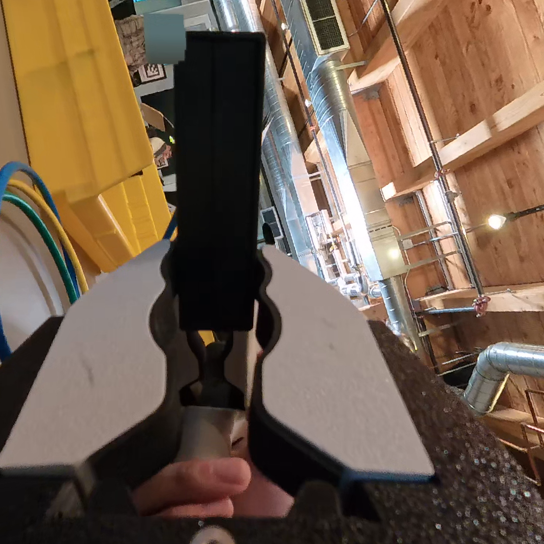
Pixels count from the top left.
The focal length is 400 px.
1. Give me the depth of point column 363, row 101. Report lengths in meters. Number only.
4.766
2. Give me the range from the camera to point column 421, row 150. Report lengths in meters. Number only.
4.374
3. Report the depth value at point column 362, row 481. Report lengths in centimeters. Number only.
6.3
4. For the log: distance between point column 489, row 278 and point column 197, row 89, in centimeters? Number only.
433.1
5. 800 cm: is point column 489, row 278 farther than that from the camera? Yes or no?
no
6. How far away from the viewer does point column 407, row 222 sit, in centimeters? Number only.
468.7
